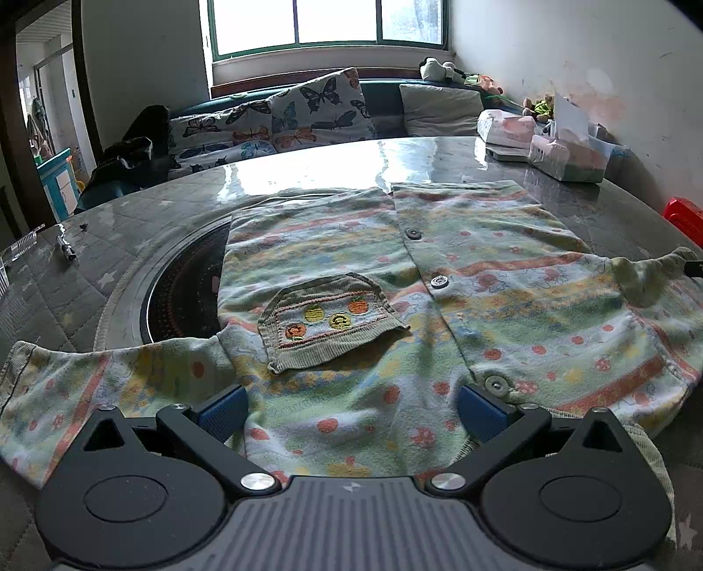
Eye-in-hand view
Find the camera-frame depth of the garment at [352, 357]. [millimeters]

178 millimeters

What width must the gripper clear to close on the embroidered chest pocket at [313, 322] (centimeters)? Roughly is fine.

8 centimeters

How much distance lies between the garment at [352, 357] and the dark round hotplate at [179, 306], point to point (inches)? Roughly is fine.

6 inches

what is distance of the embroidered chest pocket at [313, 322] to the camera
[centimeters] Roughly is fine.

20 centimeters

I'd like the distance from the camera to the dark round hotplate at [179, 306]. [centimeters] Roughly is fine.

23 centimeters

